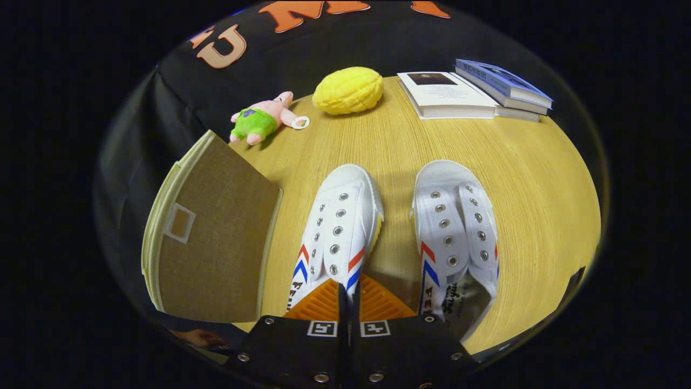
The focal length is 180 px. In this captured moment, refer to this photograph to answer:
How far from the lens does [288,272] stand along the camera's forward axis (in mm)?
235

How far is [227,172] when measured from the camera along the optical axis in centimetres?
17.7

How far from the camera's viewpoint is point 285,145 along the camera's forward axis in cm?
39.1

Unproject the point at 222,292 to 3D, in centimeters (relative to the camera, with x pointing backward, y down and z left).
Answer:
(-14.3, 12.6, 15.4)

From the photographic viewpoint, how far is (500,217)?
0.18m

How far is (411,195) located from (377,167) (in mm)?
77

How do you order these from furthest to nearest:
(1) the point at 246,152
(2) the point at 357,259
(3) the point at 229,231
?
1. (1) the point at 246,152
2. (3) the point at 229,231
3. (2) the point at 357,259

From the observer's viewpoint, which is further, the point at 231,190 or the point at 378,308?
the point at 231,190

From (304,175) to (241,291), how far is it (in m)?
0.25

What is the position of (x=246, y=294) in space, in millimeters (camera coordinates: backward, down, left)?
(-181, 147, 143)

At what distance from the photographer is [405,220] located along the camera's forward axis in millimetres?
222

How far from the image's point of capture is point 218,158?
0.535 ft

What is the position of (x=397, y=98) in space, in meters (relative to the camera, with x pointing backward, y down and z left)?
(-0.358, -0.293, -0.117)

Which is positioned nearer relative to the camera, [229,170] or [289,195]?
[229,170]

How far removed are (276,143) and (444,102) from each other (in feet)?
1.34

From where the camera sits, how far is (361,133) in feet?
1.07

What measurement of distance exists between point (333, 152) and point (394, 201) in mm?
166

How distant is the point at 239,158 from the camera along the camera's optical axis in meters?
0.20

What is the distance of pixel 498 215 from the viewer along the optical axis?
0.18m

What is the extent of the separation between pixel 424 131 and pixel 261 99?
26.86 inches

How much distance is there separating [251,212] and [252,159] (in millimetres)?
276

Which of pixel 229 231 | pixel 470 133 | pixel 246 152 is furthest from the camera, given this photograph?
pixel 246 152

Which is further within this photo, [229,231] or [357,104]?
[357,104]
